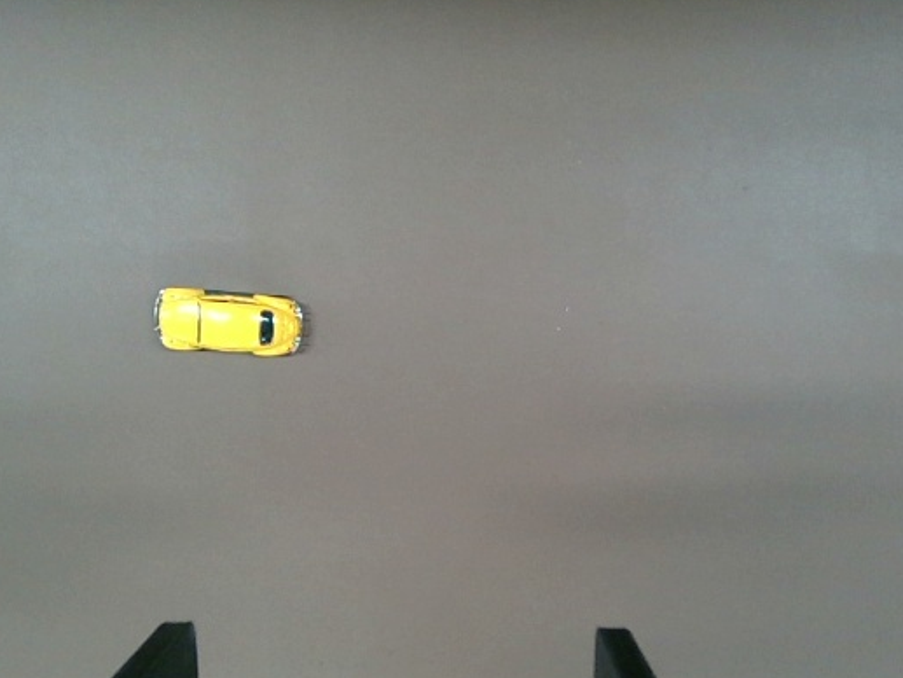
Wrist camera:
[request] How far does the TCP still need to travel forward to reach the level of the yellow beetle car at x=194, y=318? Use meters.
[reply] 0.345
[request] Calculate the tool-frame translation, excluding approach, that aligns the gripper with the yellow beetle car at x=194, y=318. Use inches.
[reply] left by 6.7 and up by 3.0
